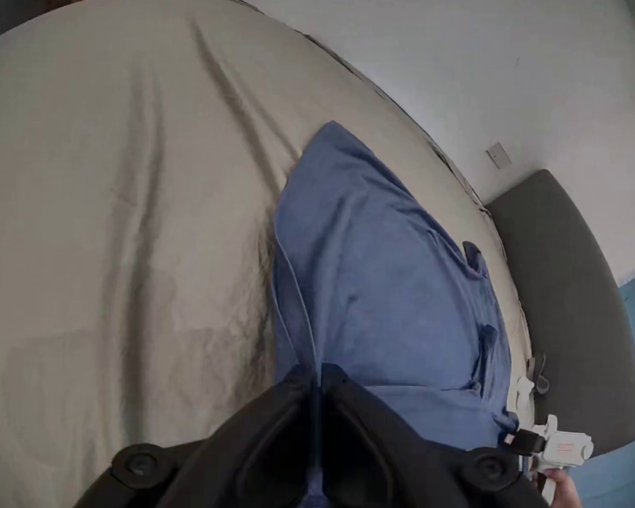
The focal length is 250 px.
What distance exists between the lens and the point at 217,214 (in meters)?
0.199

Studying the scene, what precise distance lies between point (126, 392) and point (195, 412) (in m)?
0.047

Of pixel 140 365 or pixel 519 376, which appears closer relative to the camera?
pixel 140 365

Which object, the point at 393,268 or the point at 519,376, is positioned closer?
the point at 393,268

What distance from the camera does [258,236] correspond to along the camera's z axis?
0.210m

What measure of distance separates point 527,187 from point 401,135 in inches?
40.77

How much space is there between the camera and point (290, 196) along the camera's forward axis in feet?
0.822

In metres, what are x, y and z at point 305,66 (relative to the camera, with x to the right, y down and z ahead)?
(-0.032, -0.512, 0.546)

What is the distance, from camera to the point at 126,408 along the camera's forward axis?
0.099m

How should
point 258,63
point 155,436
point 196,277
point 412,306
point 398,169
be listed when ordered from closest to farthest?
point 155,436 < point 196,277 < point 412,306 < point 258,63 < point 398,169

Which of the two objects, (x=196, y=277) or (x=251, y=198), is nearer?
(x=196, y=277)

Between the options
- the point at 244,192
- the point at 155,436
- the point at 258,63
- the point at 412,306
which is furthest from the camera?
the point at 258,63

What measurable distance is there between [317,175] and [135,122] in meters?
0.222

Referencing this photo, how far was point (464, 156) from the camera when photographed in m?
1.152

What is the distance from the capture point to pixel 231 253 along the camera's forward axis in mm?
190

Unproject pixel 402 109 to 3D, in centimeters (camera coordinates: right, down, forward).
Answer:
(41.6, -71.2, 103.0)

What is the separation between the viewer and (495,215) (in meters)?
1.233

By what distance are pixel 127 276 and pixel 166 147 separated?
5.34 inches

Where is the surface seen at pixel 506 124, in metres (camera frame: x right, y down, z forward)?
(0.990, -0.690, 0.919)

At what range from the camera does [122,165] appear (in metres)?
0.162

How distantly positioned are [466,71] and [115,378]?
55.74 inches

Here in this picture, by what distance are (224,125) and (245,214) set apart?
13.6 centimetres

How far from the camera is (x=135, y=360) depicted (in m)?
0.117
